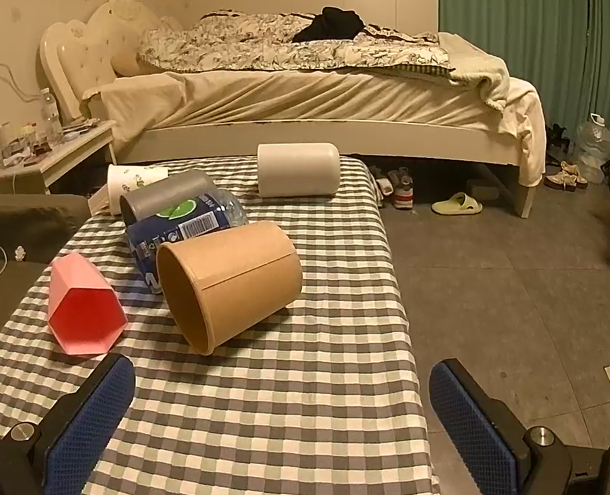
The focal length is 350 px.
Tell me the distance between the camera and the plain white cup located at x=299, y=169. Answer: 17.1 inches
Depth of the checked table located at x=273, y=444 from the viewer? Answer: 7.8 inches
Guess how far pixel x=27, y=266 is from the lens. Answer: 26.9 inches
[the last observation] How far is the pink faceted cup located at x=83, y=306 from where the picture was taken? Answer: 9.5 inches
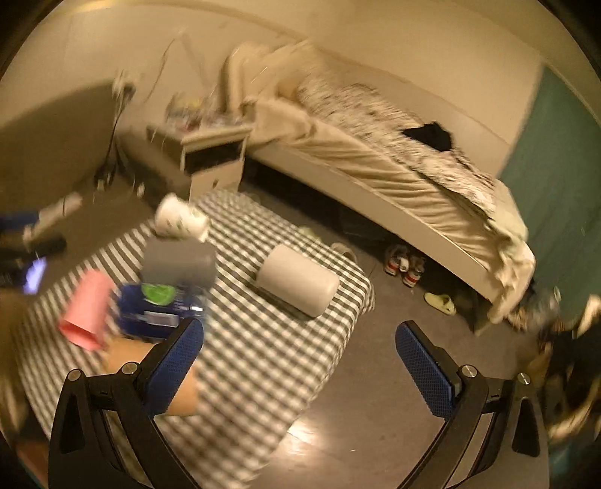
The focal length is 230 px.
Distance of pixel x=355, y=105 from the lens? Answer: 54.1 inches
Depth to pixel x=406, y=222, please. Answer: 41.1 inches
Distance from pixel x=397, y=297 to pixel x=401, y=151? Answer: 29.9 inches
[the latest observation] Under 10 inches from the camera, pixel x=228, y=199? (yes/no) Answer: no
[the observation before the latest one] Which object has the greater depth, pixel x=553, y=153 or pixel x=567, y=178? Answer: pixel x=553, y=153
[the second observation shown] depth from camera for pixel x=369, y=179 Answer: 42.0 inches
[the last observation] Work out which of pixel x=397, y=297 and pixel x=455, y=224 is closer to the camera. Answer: pixel x=455, y=224
